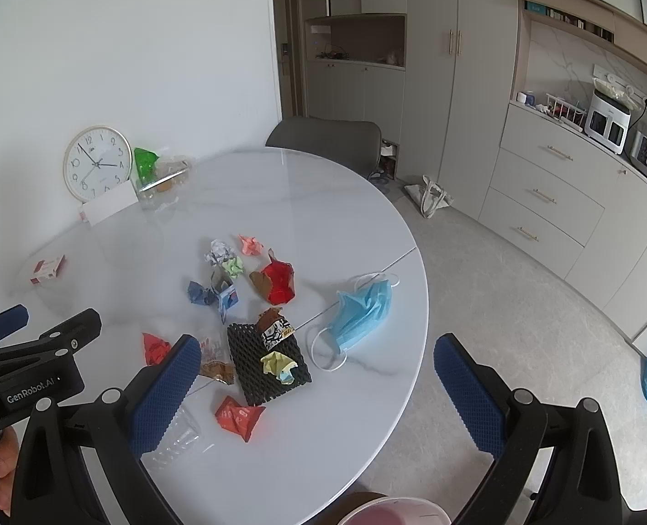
* **the point at x=538, y=346 vs the point at x=110, y=318 farther:** the point at x=538, y=346
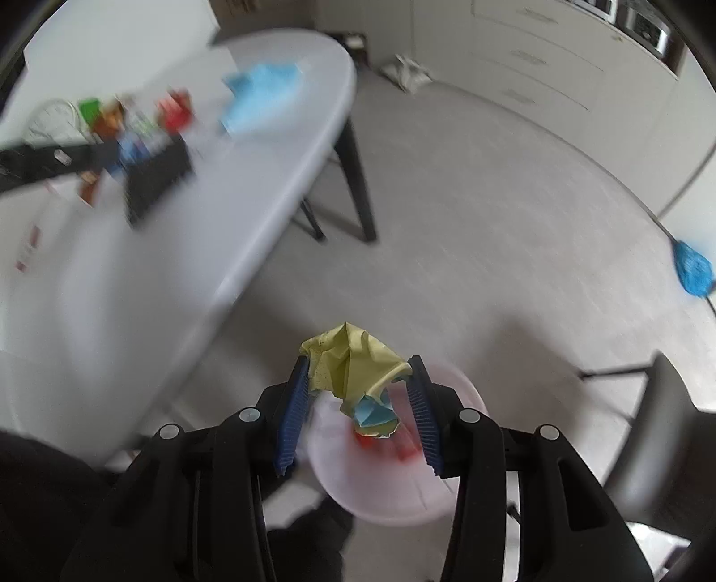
* **the point at x=499, y=178 vs the point at x=334, y=418 farther:** the point at x=499, y=178
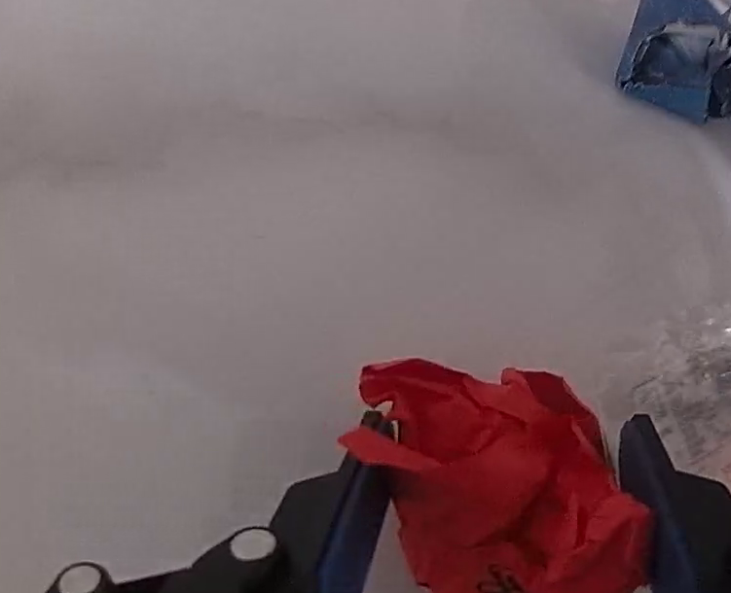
* **the point at x=242, y=13 vs the point at x=661, y=498 farther:** the point at x=242, y=13
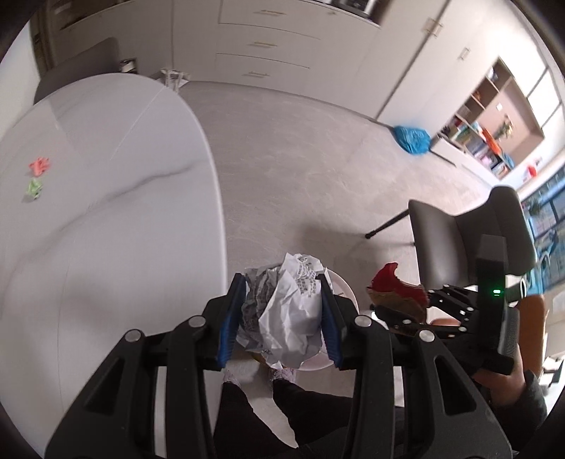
* **the point at x=237, y=85 vs the point at x=431, y=246 farther:** the point at x=237, y=85
